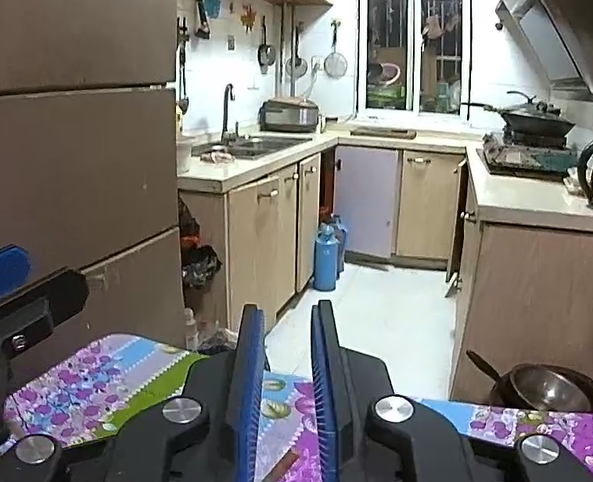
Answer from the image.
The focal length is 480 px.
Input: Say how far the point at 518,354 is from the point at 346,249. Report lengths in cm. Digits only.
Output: 170
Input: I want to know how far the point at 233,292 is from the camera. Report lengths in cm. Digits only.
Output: 172
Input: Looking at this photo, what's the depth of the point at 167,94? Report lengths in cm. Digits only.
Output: 105
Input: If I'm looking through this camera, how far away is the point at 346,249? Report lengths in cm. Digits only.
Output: 303
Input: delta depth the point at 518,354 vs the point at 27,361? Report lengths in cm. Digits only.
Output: 63
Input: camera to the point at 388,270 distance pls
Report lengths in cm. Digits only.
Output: 293
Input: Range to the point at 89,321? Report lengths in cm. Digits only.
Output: 91
